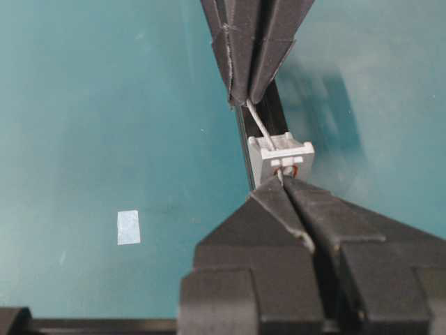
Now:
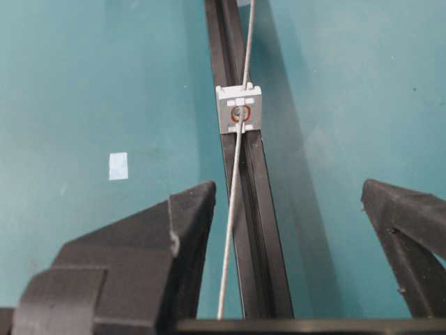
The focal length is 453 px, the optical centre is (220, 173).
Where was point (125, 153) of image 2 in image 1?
[135, 211]
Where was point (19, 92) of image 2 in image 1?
[11, 138]
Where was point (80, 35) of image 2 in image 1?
[81, 73]
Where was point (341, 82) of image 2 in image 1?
[378, 127]
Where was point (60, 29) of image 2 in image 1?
[58, 66]
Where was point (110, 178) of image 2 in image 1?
[119, 242]
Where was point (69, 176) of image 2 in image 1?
[70, 241]
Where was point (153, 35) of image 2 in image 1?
[164, 74]
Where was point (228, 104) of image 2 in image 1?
[273, 164]
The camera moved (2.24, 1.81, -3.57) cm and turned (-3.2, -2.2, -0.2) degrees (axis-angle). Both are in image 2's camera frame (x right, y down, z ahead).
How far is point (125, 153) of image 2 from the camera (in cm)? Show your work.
Match in image 1: (135, 211)
Lens distortion: small
Corrected for the turn = (135, 211) rotated by (3.2, 2.2, 0.2) degrees = (153, 185)
Disparity in y = 185 - 153 = 32 px
Pixels from centre = 185 - 173 = 12 px
Depth = (focal length * move down - pixels from centre * move ahead) / disparity = (453 * 1.81 - 12 * (-3.57)) / 32 = (819.93 - (-42.84)) / 32 = 862.77 / 32 = 27.0 cm
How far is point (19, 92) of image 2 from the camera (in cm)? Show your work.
Match in image 1: (11, 138)
Lens distortion: small
Corrected for the turn = (11, 138) rotated by (3.2, 2.2, 0.2) degrees = (31, 113)
Disparity in y = 113 - 92 = 21 px
Pixels from centre = 113 - 173 = -60 px
Depth = (focal length * move down - pixels from centre * move ahead) / disparity = (453 * 1.81 - (-60) * (-3.57)) / 21 = (819.93 - 214.2) / 21 = 605.73 / 21 = 28.8 cm
